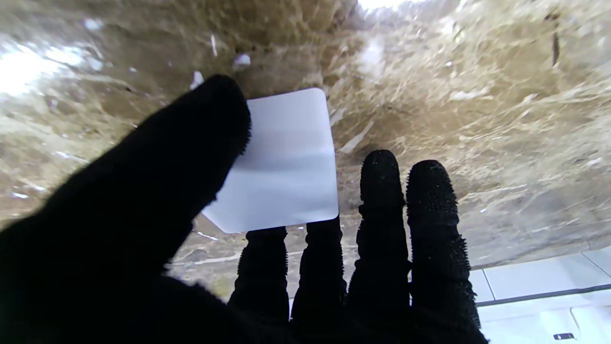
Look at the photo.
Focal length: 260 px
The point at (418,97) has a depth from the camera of 111 millimetres.
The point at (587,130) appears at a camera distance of 146 millimetres.
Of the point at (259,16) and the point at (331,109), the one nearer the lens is the point at (259,16).
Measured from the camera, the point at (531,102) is 123 millimetres away.
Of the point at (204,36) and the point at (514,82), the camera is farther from the point at (514,82).
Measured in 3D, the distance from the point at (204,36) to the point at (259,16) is 19 millimetres.
